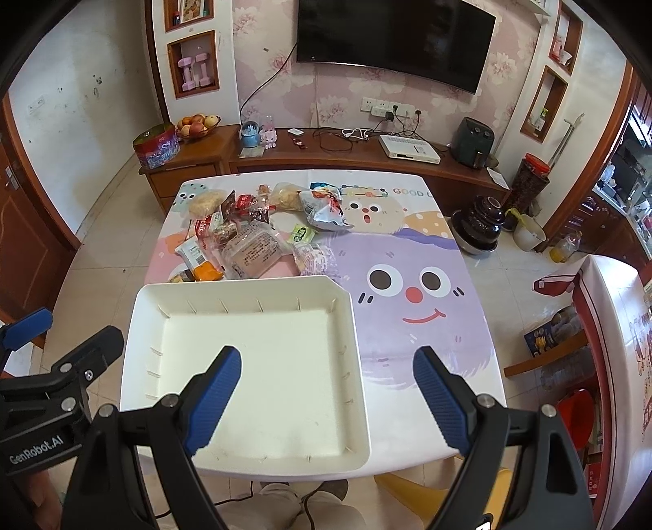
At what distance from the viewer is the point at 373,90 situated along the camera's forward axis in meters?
1.140

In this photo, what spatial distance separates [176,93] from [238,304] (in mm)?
1444

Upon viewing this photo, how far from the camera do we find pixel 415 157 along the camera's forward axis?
1.204 m

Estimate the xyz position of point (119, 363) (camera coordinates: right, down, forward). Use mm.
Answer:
(-1043, 418, 877)

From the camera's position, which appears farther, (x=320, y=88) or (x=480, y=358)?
(x=320, y=88)

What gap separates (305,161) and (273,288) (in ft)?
3.393

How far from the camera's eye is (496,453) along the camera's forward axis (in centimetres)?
4.6

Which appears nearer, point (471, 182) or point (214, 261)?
point (214, 261)

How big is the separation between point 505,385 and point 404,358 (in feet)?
3.504

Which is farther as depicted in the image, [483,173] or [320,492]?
[483,173]

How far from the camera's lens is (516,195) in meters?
1.326

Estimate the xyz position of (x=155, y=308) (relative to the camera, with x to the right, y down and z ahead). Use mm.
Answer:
(-277, 44, 333)

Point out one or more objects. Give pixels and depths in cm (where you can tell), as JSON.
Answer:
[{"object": "silver bag", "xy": [321, 210], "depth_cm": 42.8}, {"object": "orange packet", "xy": [208, 270], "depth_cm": 40.5}, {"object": "white empty tray", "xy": [354, 326]}, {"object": "cartoon-print table", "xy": [428, 326], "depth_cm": 39.0}, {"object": "green packet", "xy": [300, 233], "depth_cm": 45.9}, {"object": "dark pot", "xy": [476, 228], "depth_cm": 124.3}]

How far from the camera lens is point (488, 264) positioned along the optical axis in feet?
4.399

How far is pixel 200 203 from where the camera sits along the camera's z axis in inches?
18.23

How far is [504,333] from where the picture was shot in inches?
43.26

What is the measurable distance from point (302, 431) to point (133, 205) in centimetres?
206.3

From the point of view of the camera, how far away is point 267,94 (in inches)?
44.91
